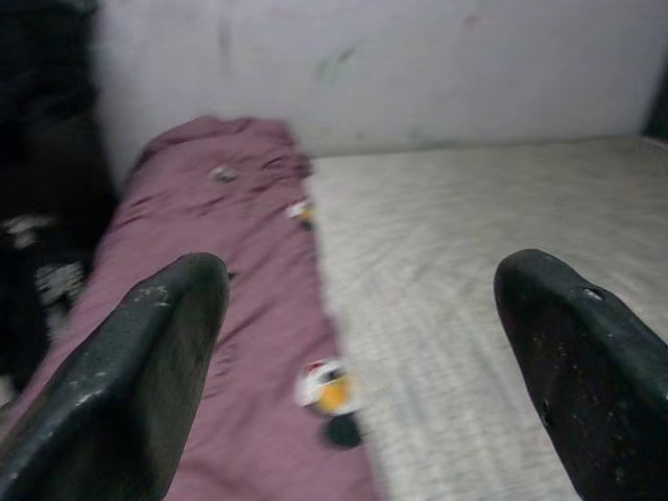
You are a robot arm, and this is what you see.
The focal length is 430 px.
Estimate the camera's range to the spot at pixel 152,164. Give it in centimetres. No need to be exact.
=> 108 cm
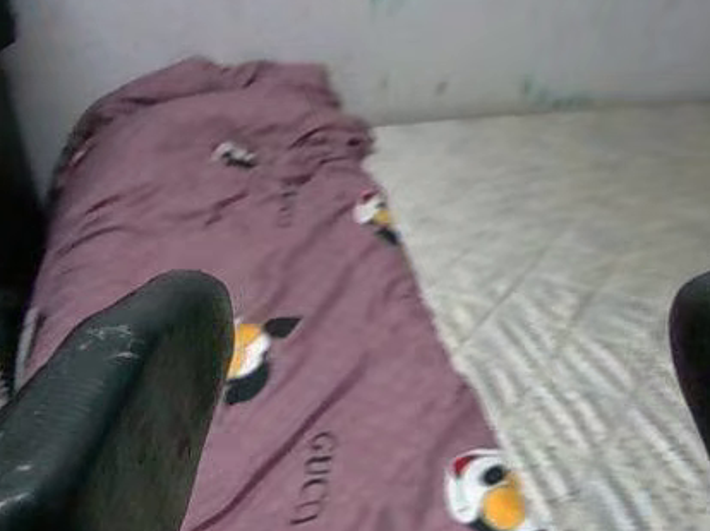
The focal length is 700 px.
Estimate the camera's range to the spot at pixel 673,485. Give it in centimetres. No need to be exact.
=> 56 cm
